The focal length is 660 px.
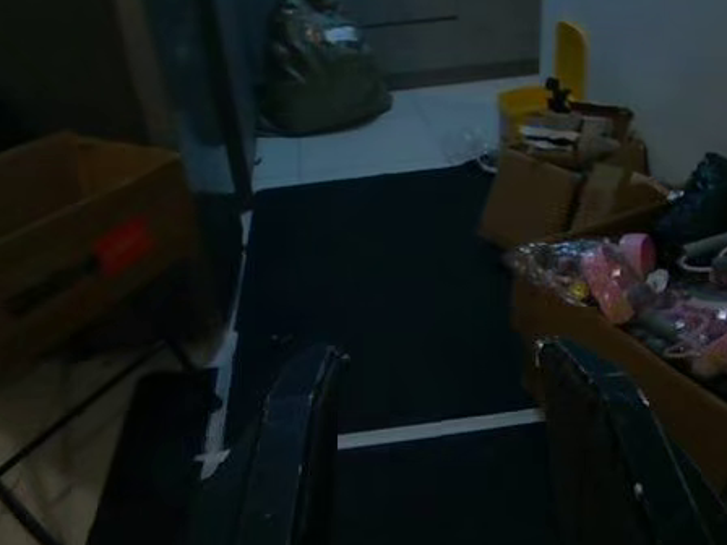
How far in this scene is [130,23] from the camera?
3.968ft

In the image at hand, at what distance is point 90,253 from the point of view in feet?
3.121

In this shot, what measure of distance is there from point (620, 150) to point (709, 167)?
1.281 feet

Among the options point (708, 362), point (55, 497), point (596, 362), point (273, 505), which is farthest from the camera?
point (55, 497)

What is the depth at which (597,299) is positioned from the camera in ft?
3.112

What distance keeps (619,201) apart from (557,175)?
17.5 cm

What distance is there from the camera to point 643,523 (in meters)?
0.067

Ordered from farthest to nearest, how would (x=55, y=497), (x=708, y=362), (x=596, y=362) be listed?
(x=55, y=497) → (x=708, y=362) → (x=596, y=362)

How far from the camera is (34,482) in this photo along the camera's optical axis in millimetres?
1259

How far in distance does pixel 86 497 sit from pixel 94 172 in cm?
58.7

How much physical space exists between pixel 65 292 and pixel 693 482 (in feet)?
3.189

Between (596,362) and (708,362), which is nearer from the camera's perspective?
(596,362)

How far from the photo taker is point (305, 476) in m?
0.071

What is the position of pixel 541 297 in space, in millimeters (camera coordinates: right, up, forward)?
(284, -40, 1043)

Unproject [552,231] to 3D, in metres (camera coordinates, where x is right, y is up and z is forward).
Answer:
(0.433, 0.094, 1.493)

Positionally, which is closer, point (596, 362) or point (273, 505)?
point (273, 505)

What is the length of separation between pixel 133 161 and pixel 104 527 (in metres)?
0.626

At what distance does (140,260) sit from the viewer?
103.9 centimetres

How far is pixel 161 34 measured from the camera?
1.285m

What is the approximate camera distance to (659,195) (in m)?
1.357

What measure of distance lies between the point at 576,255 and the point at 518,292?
0.146 meters

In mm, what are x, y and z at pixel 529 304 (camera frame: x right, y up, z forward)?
(275, -52, 1079)
